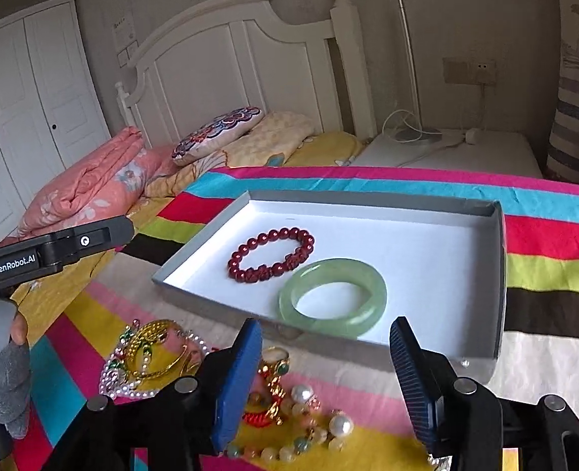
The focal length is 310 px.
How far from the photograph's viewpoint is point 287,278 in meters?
0.273

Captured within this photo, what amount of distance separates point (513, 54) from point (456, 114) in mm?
298

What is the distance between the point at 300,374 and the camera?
0.631 ft

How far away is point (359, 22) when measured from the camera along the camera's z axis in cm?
85.7

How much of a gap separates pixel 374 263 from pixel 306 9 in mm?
1070

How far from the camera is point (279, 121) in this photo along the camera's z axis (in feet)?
3.559

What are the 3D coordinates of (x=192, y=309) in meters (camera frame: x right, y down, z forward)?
(-0.087, 0.065, 0.264)

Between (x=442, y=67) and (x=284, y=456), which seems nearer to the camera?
(x=284, y=456)

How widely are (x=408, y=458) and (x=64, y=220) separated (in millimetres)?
1217

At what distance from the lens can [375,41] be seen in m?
0.877

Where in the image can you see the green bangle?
(332,296)

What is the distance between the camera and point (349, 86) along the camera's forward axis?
0.978m

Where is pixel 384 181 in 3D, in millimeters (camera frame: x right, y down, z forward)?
(120, -70, 383)

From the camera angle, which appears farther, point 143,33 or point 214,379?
point 143,33

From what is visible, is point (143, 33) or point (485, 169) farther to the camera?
point (143, 33)

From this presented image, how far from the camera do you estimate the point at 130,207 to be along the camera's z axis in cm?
113.0

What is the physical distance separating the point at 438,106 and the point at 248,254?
0.909 m

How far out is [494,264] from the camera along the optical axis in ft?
0.658
